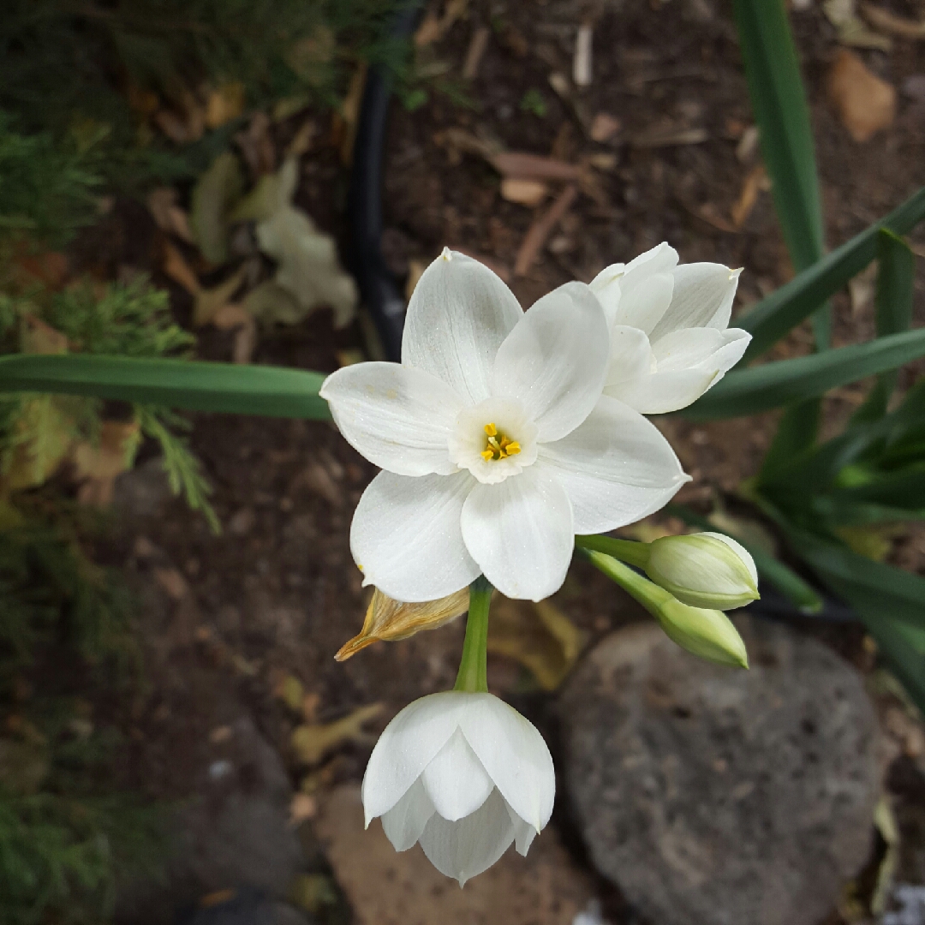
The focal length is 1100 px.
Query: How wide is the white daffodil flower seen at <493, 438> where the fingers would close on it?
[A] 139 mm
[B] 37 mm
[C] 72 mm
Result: [B] 37 mm
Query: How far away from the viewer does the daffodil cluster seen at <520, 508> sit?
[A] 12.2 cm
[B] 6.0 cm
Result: [A] 12.2 cm
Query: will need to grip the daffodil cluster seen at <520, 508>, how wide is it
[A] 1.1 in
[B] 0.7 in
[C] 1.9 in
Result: [C] 1.9 in
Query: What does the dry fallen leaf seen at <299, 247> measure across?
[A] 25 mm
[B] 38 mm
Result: [A] 25 mm
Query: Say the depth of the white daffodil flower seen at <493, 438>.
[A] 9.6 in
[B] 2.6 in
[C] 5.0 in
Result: [C] 5.0 in
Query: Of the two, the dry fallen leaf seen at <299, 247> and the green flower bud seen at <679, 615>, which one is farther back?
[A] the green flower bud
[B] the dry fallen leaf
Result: [B] the dry fallen leaf
